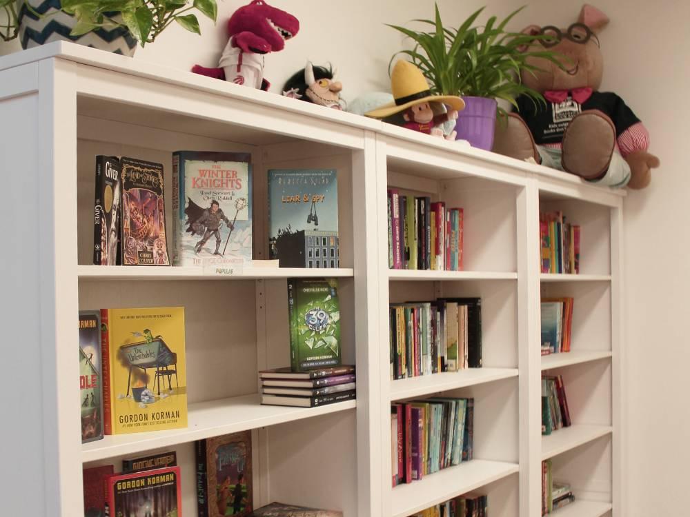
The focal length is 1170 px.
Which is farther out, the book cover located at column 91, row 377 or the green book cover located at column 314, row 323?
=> green book cover
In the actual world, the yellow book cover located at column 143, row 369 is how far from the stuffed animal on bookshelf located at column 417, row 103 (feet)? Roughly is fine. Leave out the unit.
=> 3
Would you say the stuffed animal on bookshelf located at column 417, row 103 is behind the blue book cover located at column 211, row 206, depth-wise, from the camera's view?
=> Yep
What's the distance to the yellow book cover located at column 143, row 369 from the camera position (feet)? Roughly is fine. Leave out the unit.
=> 7
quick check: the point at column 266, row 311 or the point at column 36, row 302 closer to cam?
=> point at column 36, row 302
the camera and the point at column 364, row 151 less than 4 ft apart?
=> Nope
